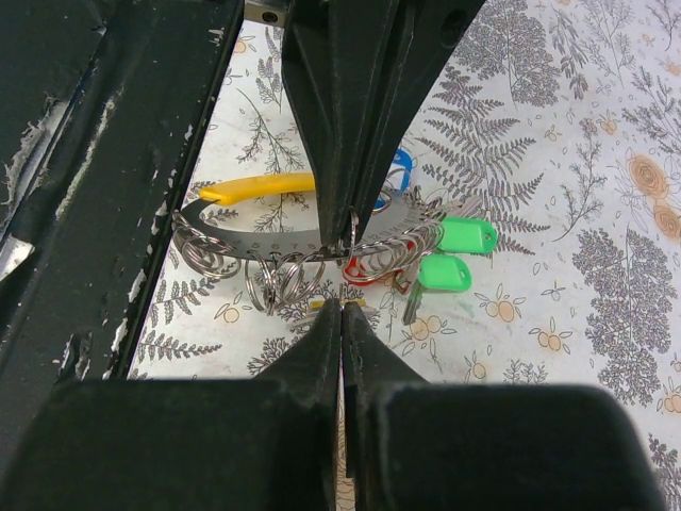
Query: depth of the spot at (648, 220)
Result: 31.7 cm
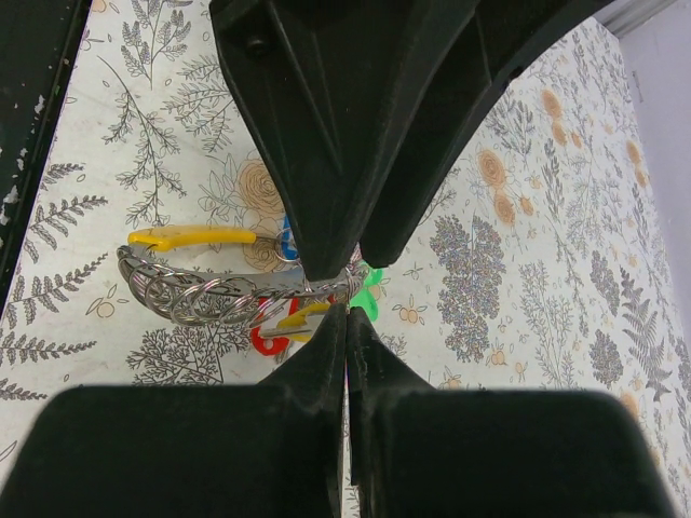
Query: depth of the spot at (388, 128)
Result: 10.2 cm
